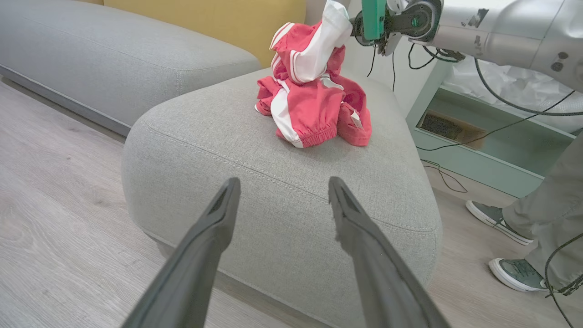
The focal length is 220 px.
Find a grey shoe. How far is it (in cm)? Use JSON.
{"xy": [515, 272], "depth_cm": 68.2}
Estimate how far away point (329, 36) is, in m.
0.321
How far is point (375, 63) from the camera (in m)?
1.398
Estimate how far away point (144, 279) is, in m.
0.467
